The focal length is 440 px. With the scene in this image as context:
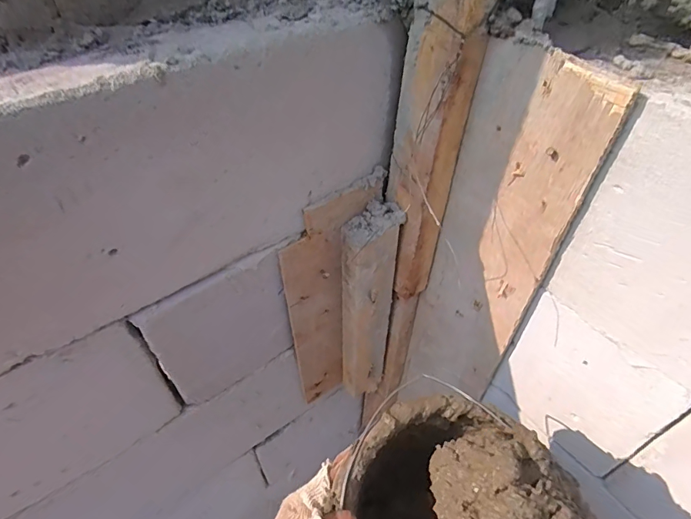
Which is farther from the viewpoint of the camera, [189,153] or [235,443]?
[235,443]

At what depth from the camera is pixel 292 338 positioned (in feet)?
1.881

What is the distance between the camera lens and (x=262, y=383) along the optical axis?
60.3 centimetres

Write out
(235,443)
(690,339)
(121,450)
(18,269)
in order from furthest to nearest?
1. (235,443)
2. (121,450)
3. (690,339)
4. (18,269)

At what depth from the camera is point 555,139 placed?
0.346 metres

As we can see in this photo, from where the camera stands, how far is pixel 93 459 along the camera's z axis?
19.13 inches

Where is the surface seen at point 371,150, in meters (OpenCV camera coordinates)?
(0.026, -0.111, 0.446)

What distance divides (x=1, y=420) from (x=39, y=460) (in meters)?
0.081

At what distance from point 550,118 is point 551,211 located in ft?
0.261

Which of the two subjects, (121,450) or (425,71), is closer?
(425,71)

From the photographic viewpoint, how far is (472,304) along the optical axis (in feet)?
1.701

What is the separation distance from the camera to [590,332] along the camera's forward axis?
16.32 inches

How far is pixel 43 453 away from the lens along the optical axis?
0.436 m

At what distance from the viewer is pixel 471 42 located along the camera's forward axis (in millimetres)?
348

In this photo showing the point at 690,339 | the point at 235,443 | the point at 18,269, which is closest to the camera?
the point at 18,269

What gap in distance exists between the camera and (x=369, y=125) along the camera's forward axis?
0.424 m

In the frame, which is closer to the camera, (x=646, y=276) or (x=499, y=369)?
(x=646, y=276)

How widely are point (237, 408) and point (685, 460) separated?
502 millimetres

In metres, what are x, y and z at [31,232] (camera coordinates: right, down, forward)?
(-0.215, -0.019, 0.300)

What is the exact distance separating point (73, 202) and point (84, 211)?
0.034 ft

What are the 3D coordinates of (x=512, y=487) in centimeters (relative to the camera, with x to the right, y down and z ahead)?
(10.6, 14.4, 27.7)

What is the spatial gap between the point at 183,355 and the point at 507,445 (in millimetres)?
328

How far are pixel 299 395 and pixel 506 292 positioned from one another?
371mm
